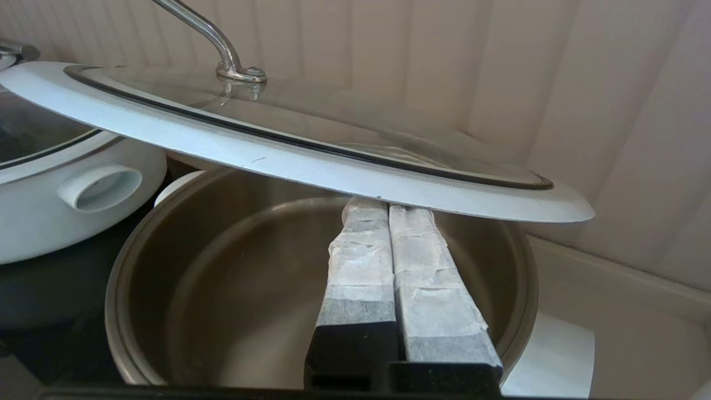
[request] If only the left half of the picture were kept, would the pot seen at (218,279) be cropped out?
[reply] no
[request] If the image were mistakenly rotated a full 360 degrees, which side of centre would the lid seen at (38,132) land on, left or right?
[reply] left
